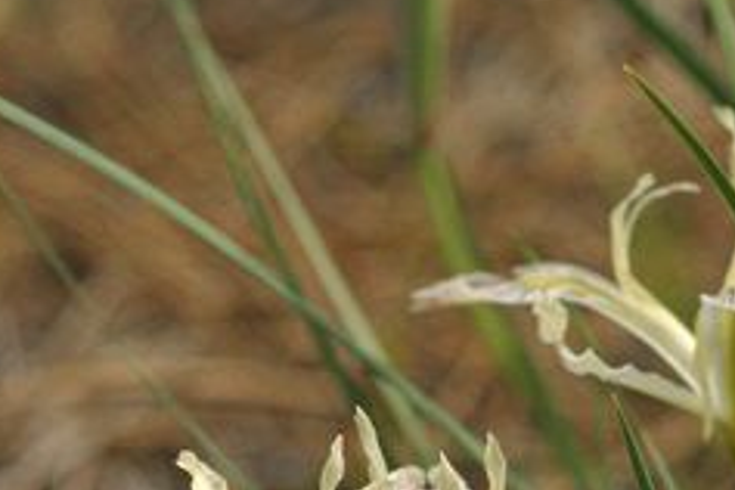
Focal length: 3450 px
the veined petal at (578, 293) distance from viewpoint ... 42.7 centimetres
